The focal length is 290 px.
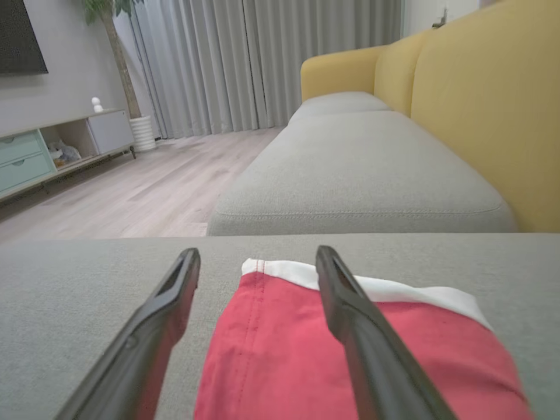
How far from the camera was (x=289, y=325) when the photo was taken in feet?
0.56

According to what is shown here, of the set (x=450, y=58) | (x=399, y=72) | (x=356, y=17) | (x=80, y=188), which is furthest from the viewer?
(x=356, y=17)

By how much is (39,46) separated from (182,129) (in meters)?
1.74

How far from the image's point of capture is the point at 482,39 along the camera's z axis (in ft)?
2.43

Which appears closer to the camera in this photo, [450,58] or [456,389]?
[456,389]

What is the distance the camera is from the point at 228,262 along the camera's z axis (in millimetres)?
319

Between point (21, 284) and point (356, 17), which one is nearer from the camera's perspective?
point (21, 284)

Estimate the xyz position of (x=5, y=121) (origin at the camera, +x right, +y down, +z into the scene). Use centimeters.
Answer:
(-203.6, -66.9, 195.4)

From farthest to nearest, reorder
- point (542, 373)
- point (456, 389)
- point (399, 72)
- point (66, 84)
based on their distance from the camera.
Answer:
point (66, 84) → point (399, 72) → point (542, 373) → point (456, 389)

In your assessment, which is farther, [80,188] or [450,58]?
[80,188]

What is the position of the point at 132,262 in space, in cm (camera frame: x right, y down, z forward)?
(-18.4, 6.5, 33.9)

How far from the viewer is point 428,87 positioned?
3.779 ft

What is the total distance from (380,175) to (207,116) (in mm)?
3531

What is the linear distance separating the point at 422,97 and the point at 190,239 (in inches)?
46.30

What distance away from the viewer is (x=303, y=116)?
1638mm

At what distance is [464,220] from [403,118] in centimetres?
83.1

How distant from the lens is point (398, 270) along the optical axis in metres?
0.28

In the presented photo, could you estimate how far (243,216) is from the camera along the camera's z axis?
554 mm

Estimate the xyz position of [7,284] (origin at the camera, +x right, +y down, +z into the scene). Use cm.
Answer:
(-34.4, 9.3, 32.0)

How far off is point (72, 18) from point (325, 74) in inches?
94.37

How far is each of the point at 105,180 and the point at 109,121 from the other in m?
0.66

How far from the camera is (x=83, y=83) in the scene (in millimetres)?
2671

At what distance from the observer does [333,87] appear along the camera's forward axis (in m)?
2.62
